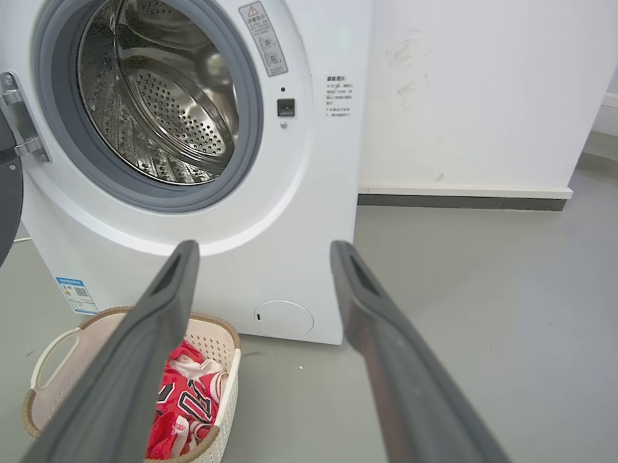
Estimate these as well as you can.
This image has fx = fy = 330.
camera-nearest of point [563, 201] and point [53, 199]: Point [53, 199].
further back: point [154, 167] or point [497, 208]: Point [497, 208].
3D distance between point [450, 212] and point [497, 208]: 148 mm.
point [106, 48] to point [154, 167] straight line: 307 mm.
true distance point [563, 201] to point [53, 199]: 1369 mm.
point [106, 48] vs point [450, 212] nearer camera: Point [106, 48].
